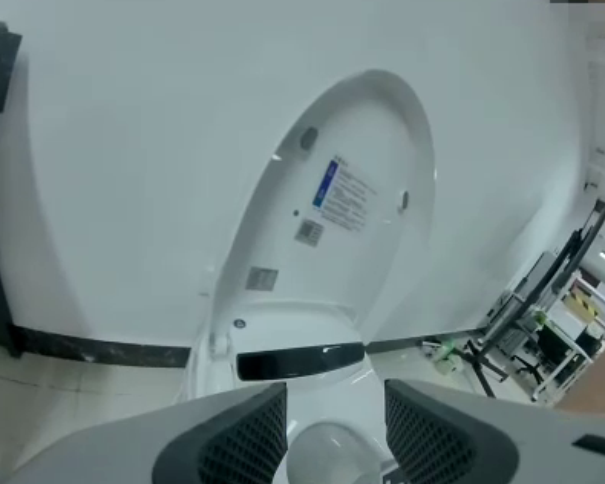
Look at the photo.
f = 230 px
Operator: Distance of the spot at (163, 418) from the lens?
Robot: 0.063 m
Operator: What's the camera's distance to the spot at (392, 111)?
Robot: 0.376 m
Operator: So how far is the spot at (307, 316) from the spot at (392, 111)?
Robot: 0.432 m
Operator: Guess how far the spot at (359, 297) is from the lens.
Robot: 0.538 m
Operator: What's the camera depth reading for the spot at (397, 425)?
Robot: 0.083 m
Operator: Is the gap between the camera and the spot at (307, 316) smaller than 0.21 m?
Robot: Nope
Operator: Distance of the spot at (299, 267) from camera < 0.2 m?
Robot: Nope
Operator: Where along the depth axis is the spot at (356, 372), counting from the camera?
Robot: 0.462 m
